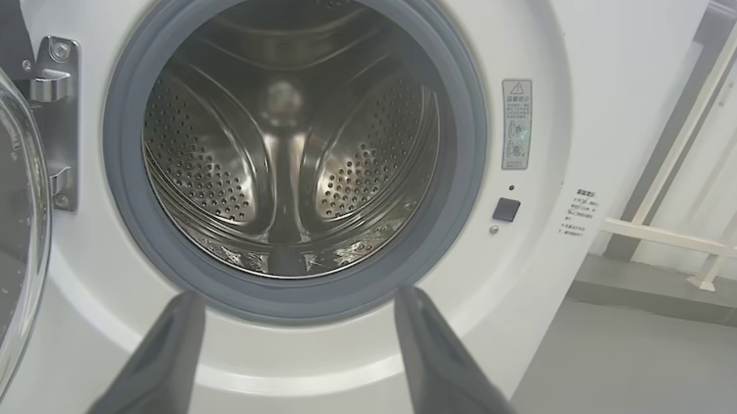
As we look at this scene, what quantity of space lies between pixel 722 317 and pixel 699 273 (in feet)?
0.454

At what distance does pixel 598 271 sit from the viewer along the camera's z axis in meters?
1.534

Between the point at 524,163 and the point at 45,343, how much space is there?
0.459m

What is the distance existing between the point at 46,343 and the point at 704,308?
1660 millimetres

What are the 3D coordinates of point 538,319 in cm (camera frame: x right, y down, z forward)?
(16.9, 11.4, 50.7)

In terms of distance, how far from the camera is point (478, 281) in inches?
19.42

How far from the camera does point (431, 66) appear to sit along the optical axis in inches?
15.74

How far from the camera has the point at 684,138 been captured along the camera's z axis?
138.8 cm

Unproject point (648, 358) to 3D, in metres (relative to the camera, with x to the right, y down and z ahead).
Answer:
(0.669, 0.367, 1.231)

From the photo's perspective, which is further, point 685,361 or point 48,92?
point 685,361

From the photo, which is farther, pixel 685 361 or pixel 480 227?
pixel 685 361

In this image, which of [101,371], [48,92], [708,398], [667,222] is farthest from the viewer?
[667,222]

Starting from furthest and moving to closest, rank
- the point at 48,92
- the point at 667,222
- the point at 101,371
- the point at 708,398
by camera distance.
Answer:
1. the point at 667,222
2. the point at 708,398
3. the point at 101,371
4. the point at 48,92

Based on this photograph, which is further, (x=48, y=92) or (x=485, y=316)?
(x=485, y=316)

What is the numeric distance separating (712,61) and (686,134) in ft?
0.632

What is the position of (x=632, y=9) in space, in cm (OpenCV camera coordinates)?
(20.2, -15.2, 39.6)

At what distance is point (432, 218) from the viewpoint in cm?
46.1

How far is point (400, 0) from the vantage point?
0.366 metres

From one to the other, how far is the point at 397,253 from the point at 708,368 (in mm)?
1174

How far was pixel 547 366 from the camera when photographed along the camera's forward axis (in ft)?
3.536

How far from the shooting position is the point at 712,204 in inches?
58.22

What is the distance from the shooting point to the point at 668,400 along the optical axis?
1088 mm

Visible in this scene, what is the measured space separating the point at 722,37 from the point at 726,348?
0.808m
